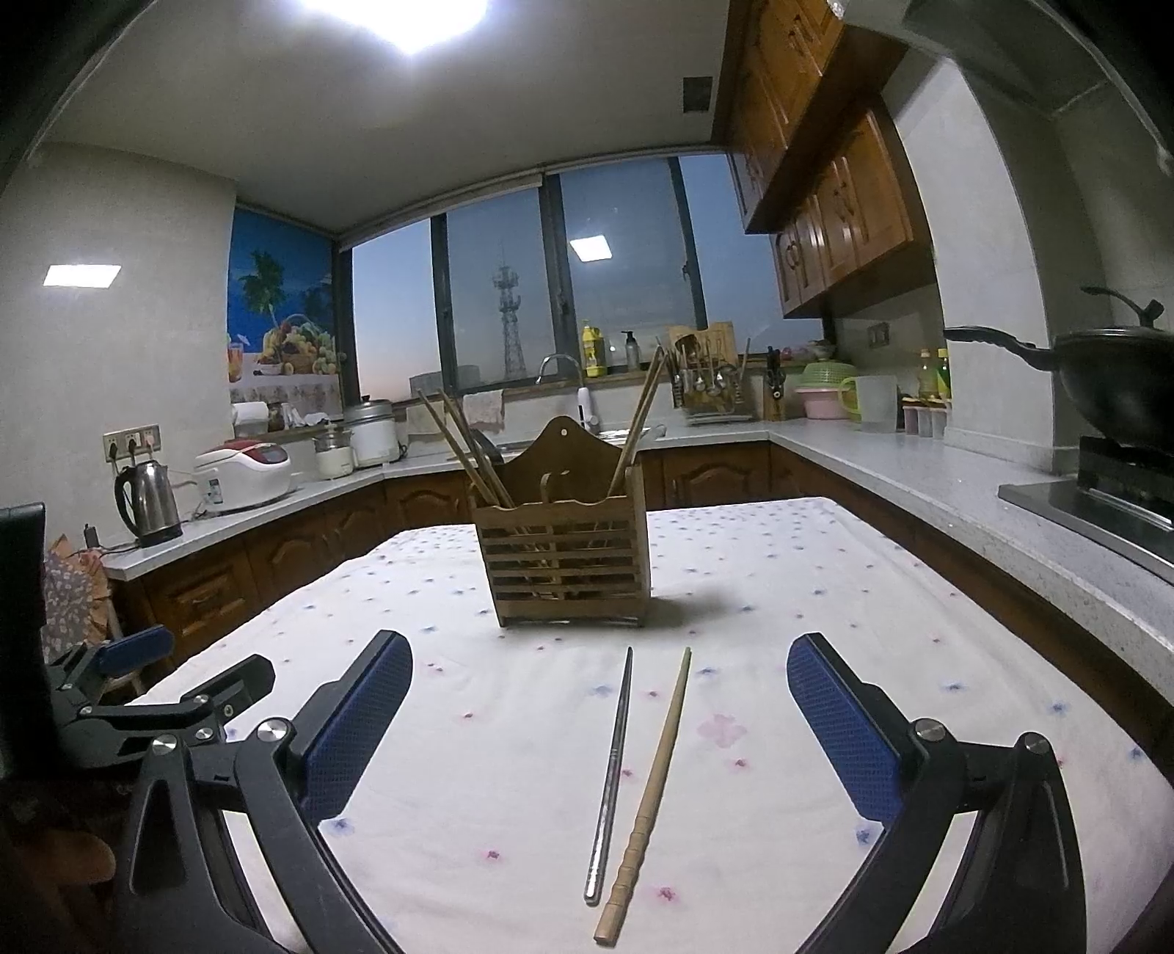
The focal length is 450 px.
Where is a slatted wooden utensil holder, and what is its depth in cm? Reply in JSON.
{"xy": [564, 555], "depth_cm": 38.3}
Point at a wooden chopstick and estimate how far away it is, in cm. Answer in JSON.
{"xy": [633, 849], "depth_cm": 16.1}
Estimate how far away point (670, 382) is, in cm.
173.2
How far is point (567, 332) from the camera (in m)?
2.09
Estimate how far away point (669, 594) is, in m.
0.44
